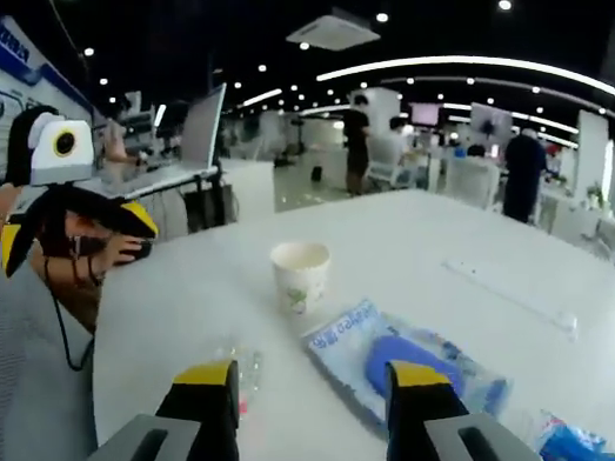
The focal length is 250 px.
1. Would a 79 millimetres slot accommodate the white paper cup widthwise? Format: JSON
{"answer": true}
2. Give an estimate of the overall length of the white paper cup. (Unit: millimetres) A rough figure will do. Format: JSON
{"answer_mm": 88}
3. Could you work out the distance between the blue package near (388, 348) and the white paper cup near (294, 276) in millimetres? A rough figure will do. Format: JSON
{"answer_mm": 127}
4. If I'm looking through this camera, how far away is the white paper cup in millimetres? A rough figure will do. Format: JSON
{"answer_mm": 268}
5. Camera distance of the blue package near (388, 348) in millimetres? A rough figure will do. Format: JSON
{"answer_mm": 240}
